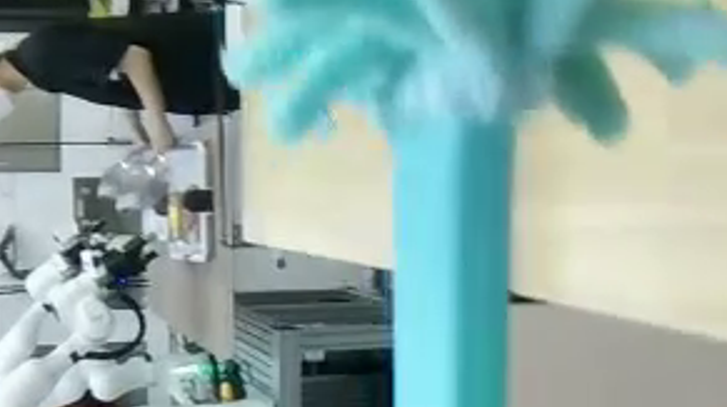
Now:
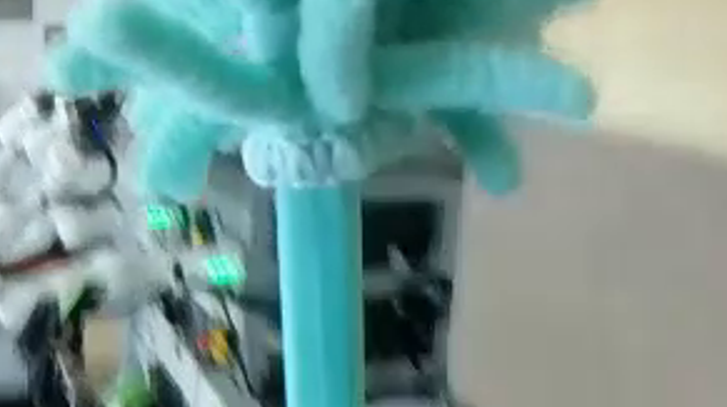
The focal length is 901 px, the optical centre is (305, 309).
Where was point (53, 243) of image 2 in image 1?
[84, 395]
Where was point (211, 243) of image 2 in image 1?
[241, 396]
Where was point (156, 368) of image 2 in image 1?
out of view
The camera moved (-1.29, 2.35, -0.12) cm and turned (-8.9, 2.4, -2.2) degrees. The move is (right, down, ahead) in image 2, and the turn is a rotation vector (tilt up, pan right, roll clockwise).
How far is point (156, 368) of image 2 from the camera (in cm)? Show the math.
Match in image 1: out of view, so can't triangulate
Depth by eye ≈ 315.6 cm
